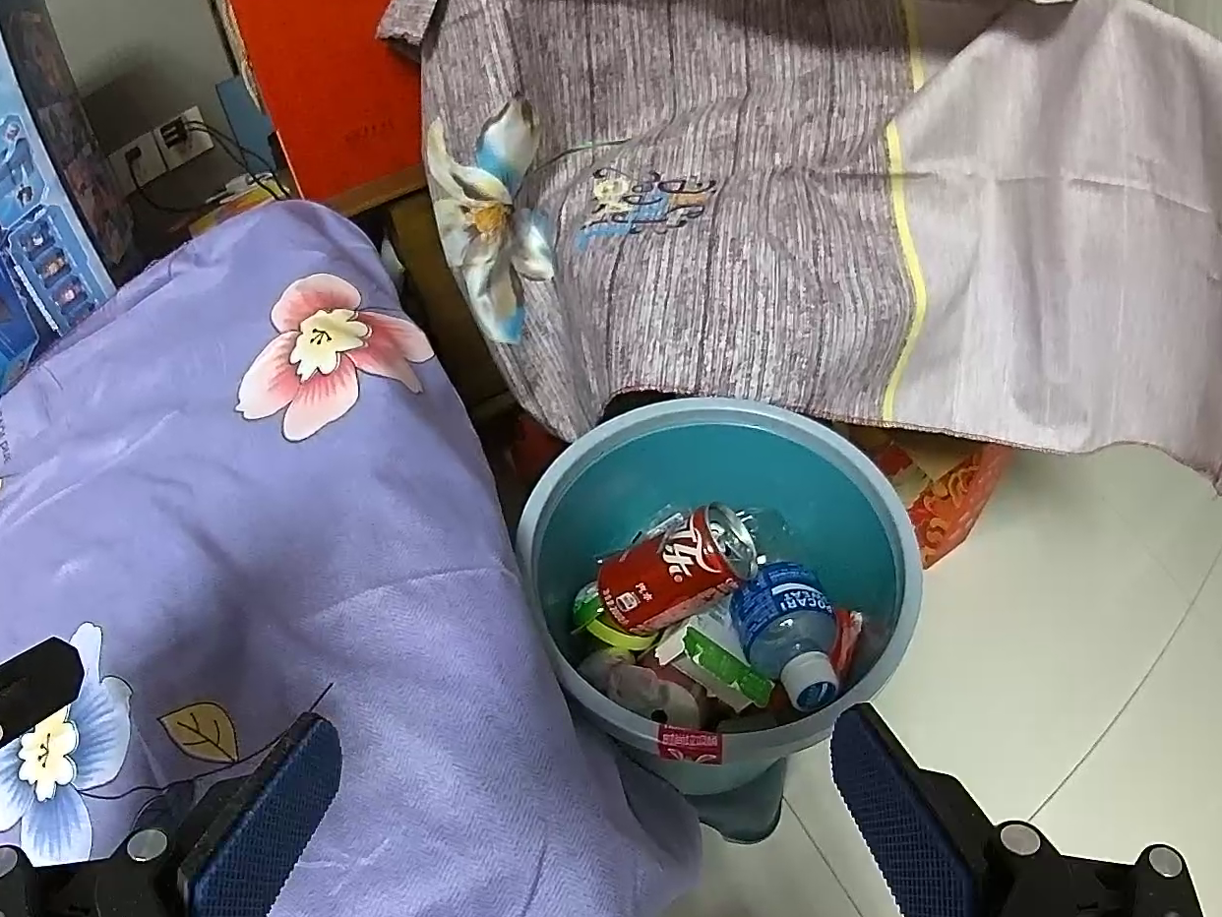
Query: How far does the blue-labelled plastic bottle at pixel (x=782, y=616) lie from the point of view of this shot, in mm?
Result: It's about 339 millimeters away.
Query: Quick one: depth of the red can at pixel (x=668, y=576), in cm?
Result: Close to 35.8 centimeters.
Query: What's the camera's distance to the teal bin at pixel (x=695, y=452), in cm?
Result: Roughly 40.6 centimeters.
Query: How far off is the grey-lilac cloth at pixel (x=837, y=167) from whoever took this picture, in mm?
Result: The camera is 412 millimeters from the grey-lilac cloth at pixel (x=837, y=167).
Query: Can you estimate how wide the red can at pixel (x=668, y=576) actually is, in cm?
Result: Looks like 5.2 centimeters.
